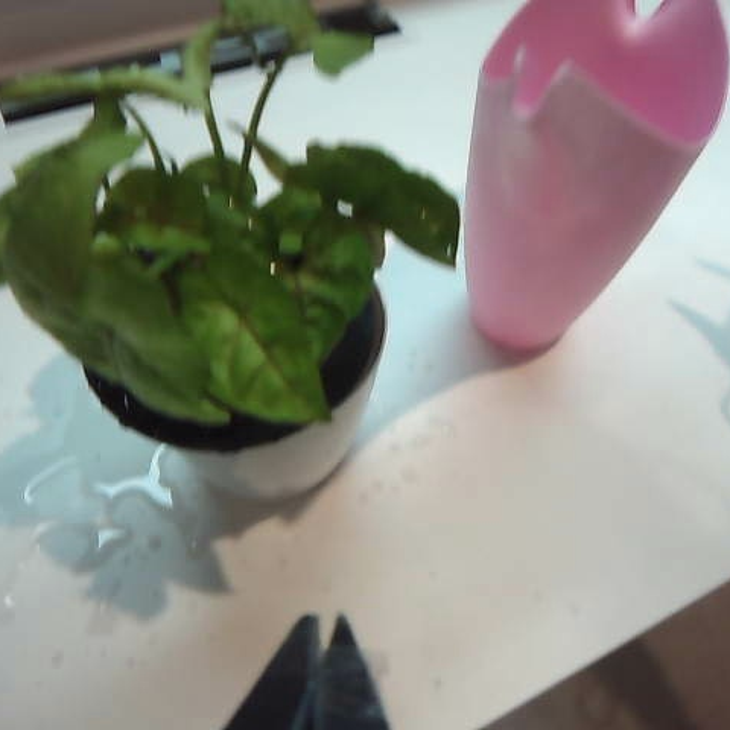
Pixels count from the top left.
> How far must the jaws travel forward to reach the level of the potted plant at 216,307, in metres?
Around 0.137 metres forward.
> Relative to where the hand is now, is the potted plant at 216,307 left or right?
My answer: left.
